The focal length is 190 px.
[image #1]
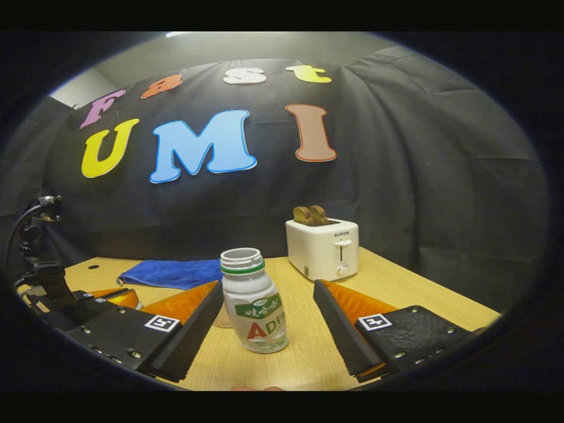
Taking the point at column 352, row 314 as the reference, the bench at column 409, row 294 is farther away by 19.0cm.
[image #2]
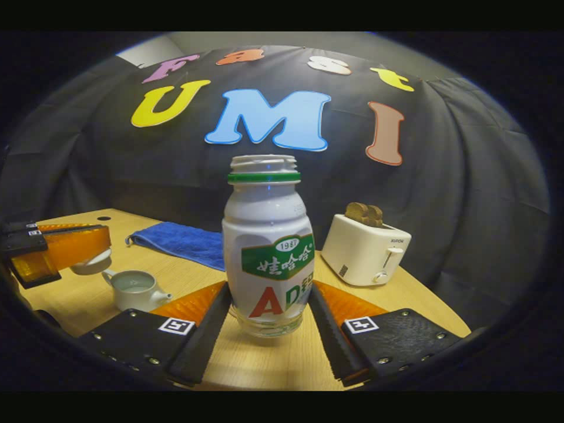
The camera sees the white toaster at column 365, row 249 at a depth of 32.8cm.
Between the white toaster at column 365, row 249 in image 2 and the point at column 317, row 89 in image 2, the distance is 54.2cm.
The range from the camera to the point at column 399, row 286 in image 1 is 31.8cm.
